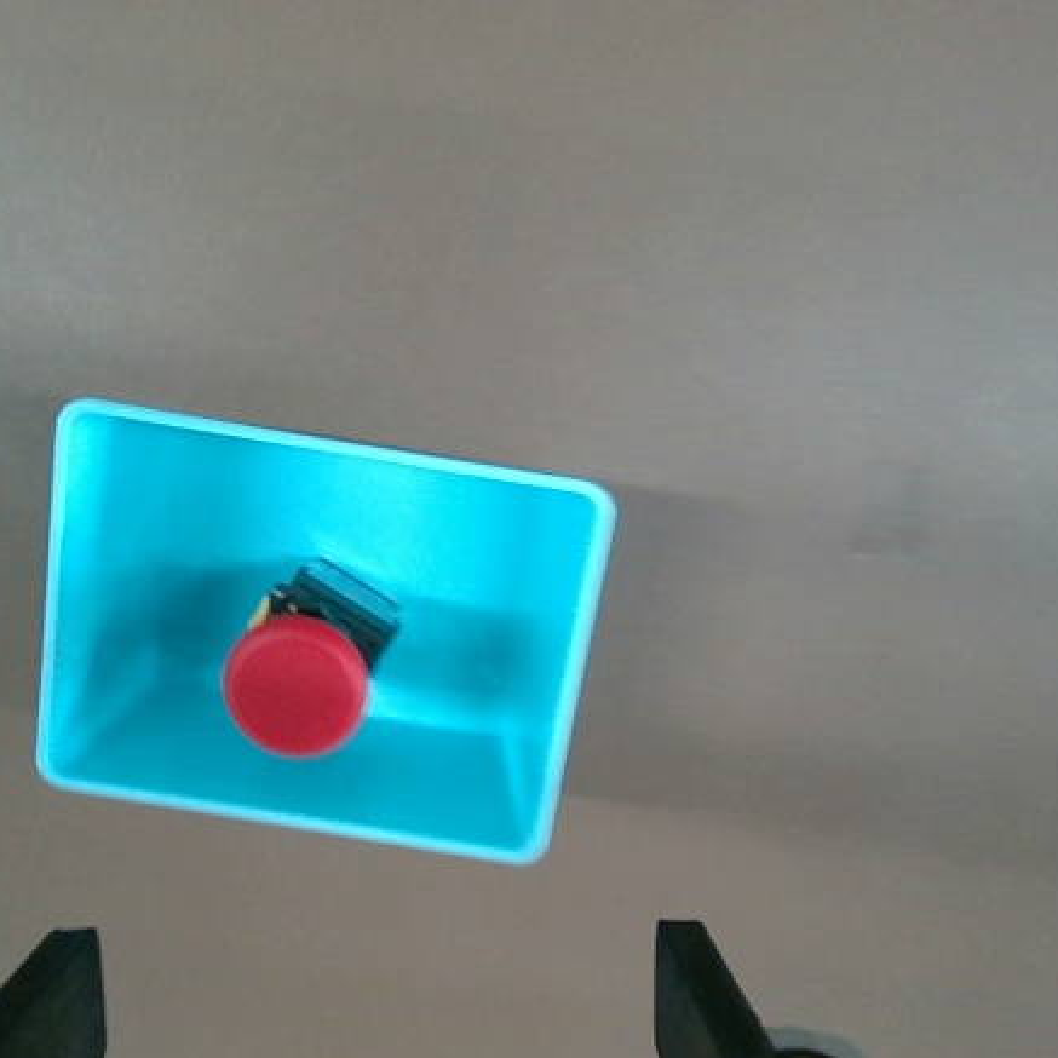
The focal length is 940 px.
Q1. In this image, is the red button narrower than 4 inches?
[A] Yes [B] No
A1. [A]

